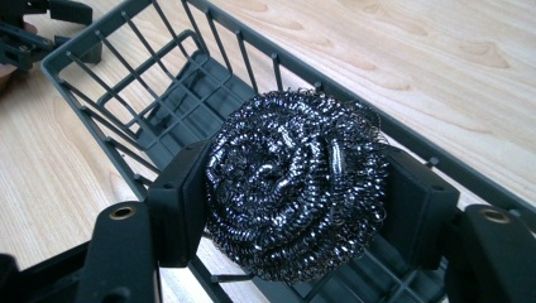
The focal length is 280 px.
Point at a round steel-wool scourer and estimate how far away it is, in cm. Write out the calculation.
Position in the image: (296, 167)
Edges: (296, 91), (296, 280)
Size in pixels = 280 − 91 = 189 px
Real size ≈ 5.8 cm
Depth = focal length × real size / size in pixels = 280 × 5.8 / 189 = 8.6 cm
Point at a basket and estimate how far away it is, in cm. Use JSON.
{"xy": [176, 86], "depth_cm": 21.8}
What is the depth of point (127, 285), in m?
0.05
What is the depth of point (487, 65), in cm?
21.9
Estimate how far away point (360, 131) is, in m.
0.08
